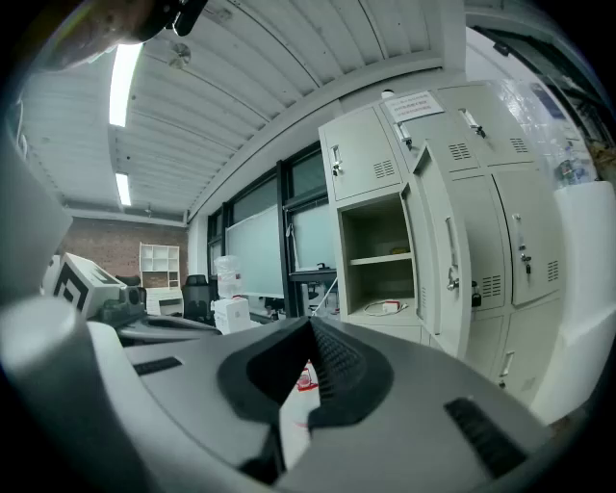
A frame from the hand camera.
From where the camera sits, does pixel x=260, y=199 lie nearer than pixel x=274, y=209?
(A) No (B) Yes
(A)

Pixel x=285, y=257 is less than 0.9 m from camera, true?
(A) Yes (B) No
(B)

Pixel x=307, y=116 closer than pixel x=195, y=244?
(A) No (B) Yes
(B)

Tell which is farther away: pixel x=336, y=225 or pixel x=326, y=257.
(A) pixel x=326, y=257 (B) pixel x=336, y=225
(A)

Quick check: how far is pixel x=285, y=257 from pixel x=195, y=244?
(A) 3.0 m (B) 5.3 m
(A)

